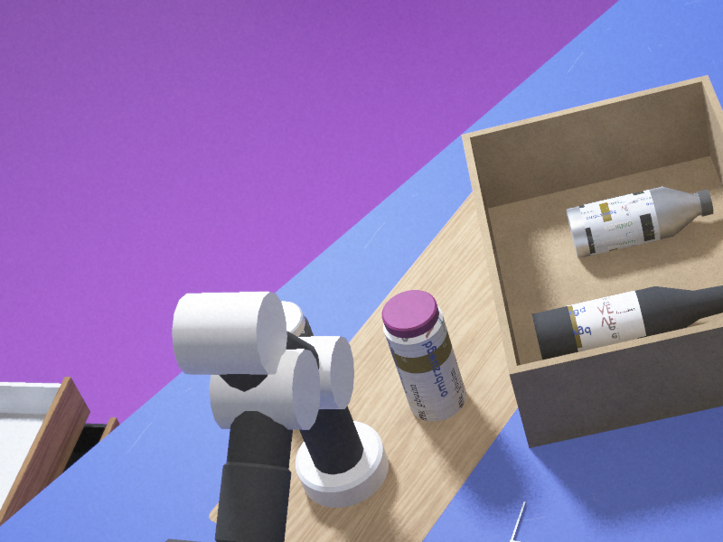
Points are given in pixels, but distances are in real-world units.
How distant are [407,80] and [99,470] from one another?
2099mm

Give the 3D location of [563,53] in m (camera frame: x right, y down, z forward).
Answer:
(0.280, -0.301, 2.083)

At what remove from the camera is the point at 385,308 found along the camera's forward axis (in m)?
1.589

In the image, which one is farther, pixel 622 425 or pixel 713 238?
pixel 713 238

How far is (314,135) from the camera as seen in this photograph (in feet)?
11.836

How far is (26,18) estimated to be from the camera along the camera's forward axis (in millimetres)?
4339

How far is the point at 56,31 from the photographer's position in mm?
4248

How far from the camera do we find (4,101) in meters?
4.051

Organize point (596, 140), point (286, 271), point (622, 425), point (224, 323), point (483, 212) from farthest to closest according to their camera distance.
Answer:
point (286, 271) > point (596, 140) > point (483, 212) > point (622, 425) > point (224, 323)

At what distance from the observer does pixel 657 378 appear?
1.544 meters

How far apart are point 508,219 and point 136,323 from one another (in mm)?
1578

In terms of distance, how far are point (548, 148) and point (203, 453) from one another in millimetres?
553

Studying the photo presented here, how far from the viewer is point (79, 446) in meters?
2.712

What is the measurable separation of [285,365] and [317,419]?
0.659ft

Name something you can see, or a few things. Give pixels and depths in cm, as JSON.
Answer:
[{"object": "jar", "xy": [423, 355], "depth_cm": 158.3}]

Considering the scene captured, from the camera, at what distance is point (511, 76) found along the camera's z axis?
3582 mm

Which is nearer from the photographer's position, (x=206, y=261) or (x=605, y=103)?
(x=605, y=103)

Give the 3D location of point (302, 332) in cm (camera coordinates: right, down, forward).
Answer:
(-6.6, 6.9, 167.9)
